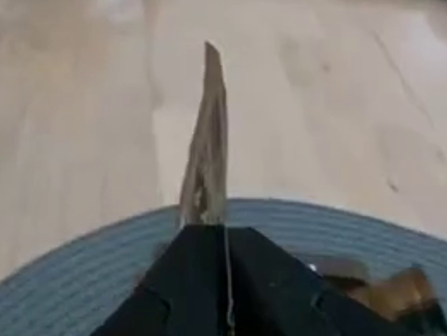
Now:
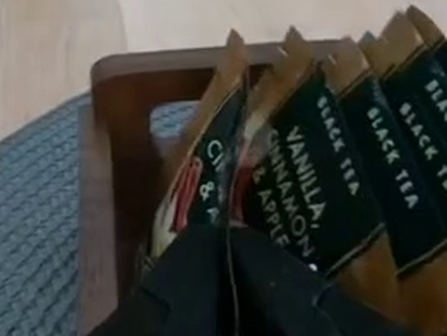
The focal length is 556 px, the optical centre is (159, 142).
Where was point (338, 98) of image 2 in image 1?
hidden
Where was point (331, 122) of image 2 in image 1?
out of view
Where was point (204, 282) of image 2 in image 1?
on the gripper
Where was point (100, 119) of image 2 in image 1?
hidden
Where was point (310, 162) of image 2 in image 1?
out of view
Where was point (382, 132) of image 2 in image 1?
out of view
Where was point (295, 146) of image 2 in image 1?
out of view
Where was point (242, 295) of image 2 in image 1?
on the gripper
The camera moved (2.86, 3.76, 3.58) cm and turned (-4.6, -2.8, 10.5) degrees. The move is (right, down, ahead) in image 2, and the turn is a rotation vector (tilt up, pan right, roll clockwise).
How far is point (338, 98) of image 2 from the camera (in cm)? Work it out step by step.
Same point in image 1: hidden, so can't triangulate
Depth ≈ 11.9 cm
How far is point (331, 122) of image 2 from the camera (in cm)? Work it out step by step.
Same point in image 1: out of view, so can't triangulate
Depth ≈ 11.4 cm
